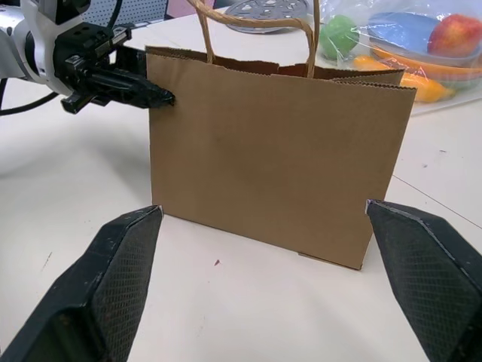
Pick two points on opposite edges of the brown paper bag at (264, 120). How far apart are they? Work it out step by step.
Real size ≈ 16.7 cm
Edge pixels: (173, 93), (395, 159)
Size in the image = √((395 − 173)² + (159 − 93)²) = 232 px
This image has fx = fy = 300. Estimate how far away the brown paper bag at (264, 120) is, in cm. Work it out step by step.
Depth = focal length × real size / size in the image = 300 × 16.7 / 232 = 21.6 cm
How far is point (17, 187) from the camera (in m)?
0.313
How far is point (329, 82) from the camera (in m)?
0.189
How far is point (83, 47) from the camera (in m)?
0.227
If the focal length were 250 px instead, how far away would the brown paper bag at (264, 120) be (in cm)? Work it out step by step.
Depth = focal length × real size / size in the image = 250 × 16.7 / 232 = 18.0 cm
